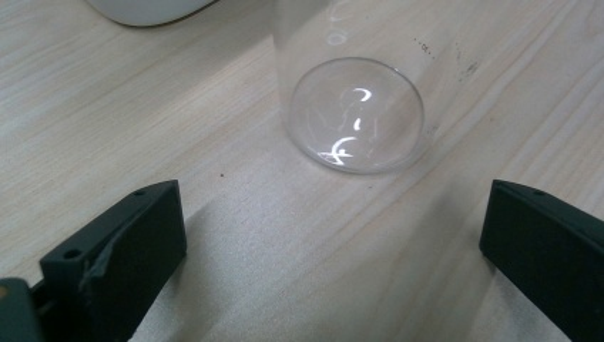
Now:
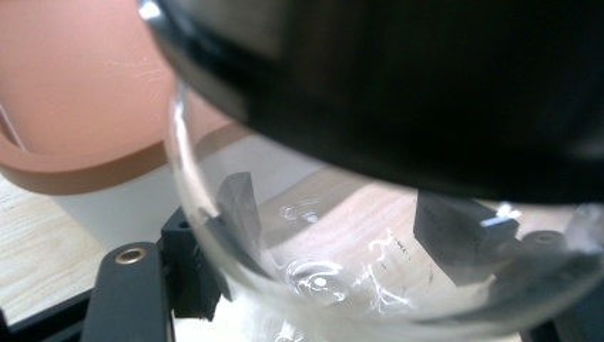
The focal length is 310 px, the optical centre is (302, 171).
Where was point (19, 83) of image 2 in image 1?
out of view
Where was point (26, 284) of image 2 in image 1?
[18, 57]
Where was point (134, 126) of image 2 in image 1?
out of view
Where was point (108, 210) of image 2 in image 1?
out of view
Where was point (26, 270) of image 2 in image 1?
[15, 44]
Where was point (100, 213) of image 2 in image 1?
out of view
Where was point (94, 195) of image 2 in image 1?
out of view
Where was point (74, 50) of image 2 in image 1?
out of view
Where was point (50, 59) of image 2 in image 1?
out of view
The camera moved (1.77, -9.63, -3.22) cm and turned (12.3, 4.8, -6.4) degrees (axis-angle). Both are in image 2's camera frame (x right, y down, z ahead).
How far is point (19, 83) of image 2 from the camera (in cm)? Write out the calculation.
Match in image 1: out of view, so can't triangulate
Depth by eye ~ 13.1 cm
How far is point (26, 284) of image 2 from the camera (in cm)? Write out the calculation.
Match in image 1: (18, 57)
Lens distortion: small
With the camera's turn undone = (18, 57) rotated by (-12.3, -4.8, 6.4) degrees = (-1, 90)
Parallax in y = 90 - 284 = -194 px
Pixels from centre = 90 - 171 = -81 px
Depth = (focal length * move down - pixels from centre * move ahead) / parallax = (310 * (-9.63) - (-81) * (-3.22)) / (-194) = (-2985.3 - 260.82) / (-194) = -3246.12 / (-194) = 16.7 cm
